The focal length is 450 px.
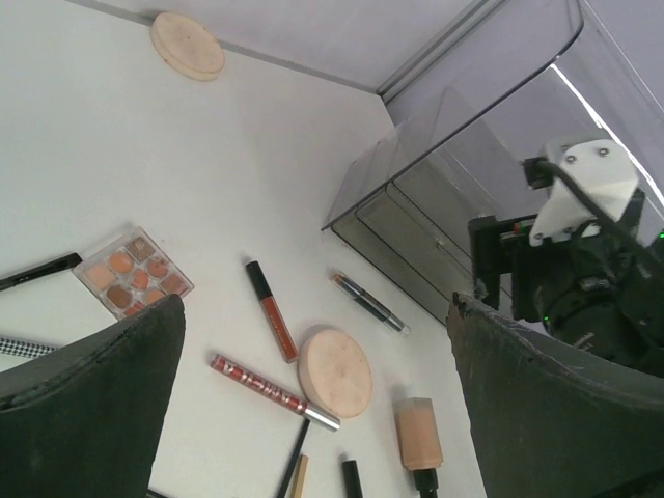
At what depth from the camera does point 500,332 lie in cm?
10.7

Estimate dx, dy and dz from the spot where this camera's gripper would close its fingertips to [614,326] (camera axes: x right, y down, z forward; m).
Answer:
(0.172, 0.027, 0.115)

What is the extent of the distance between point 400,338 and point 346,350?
0.113 metres

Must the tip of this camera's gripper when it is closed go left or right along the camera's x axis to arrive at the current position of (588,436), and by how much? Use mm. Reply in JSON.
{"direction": "right", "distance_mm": 47}

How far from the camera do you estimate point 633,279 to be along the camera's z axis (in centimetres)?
24.9

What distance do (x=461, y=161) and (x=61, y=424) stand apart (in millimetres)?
415

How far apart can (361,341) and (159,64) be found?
37.8 cm

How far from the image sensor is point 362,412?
1.489ft

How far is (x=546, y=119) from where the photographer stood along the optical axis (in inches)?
15.68

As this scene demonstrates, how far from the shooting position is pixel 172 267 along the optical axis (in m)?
0.379

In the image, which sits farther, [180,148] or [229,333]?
[180,148]

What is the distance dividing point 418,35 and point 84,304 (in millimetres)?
676

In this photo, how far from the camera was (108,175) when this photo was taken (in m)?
0.381

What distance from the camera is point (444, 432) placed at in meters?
0.526

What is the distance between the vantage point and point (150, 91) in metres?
0.456

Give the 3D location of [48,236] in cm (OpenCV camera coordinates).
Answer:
(-21.2, -1.0, 32.5)

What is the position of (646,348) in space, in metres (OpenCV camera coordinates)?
(0.172, 0.054, 0.246)

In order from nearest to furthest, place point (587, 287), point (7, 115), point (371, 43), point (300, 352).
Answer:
point (587, 287), point (7, 115), point (300, 352), point (371, 43)

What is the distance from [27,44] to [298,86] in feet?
1.145

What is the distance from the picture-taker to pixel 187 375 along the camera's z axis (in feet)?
1.150

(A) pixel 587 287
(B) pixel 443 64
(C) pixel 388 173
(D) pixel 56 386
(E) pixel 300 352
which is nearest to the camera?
(D) pixel 56 386

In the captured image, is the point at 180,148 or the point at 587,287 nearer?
the point at 587,287

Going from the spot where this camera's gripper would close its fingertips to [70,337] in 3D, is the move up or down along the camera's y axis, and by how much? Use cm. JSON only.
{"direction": "down", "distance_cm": 4.4}

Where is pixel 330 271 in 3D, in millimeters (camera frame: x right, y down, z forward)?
(-2, 26, 517)

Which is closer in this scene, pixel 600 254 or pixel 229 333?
pixel 600 254

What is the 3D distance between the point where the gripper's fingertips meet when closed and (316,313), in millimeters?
329

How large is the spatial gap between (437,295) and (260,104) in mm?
330
